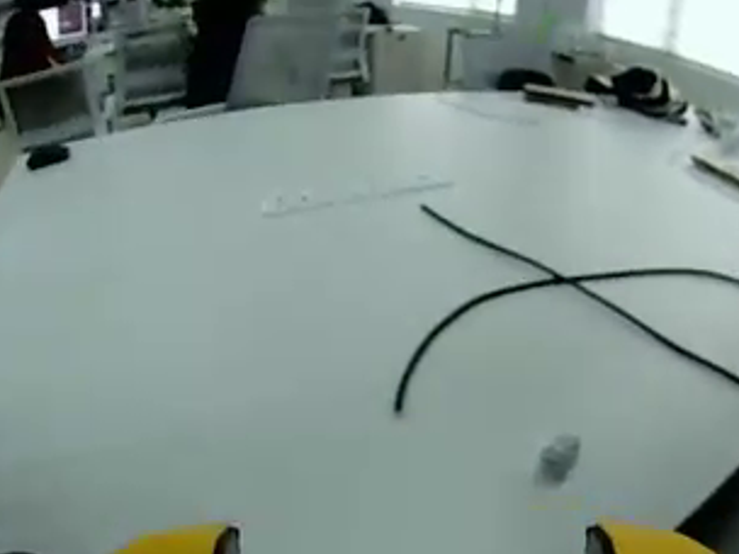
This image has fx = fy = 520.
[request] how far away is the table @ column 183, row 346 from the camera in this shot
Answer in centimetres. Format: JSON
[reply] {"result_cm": 43.9}
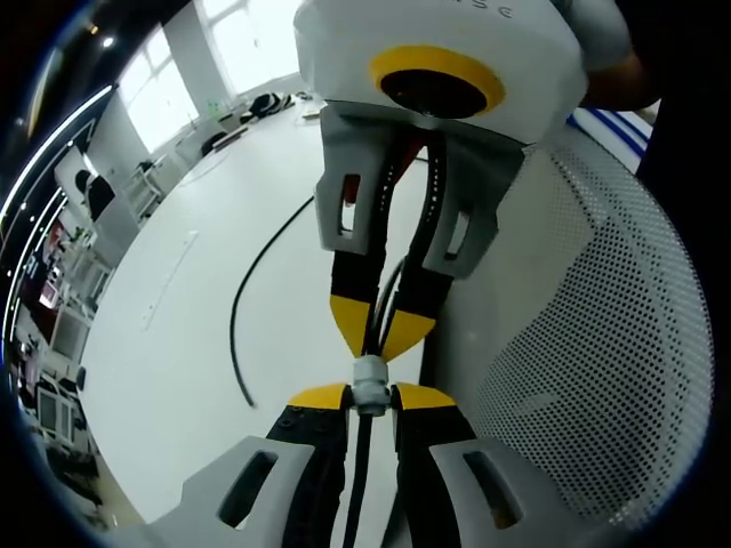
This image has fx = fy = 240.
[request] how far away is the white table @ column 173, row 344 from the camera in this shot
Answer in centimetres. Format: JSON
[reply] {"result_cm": 32.6}
